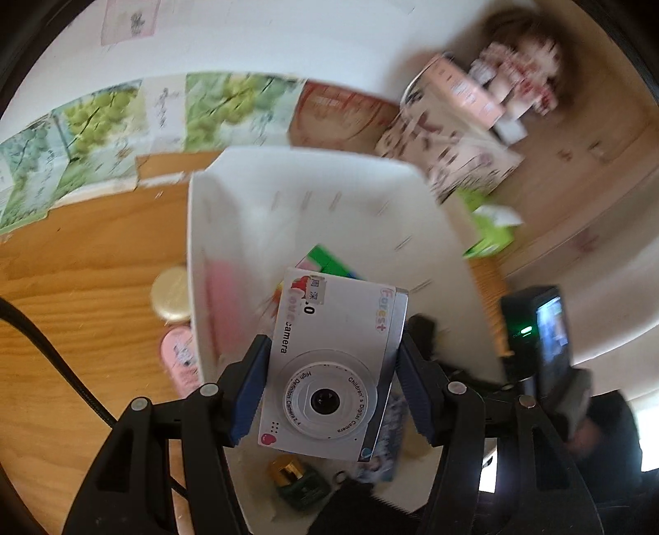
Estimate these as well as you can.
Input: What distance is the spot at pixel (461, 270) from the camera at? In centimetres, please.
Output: around 24.1 centimetres
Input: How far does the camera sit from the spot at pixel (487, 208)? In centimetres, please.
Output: around 32.0 centimetres
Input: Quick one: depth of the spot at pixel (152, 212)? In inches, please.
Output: around 9.3 inches
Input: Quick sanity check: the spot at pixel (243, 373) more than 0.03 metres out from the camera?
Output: yes
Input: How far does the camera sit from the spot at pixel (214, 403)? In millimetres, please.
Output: around 68 millimetres
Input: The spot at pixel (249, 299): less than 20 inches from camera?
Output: yes
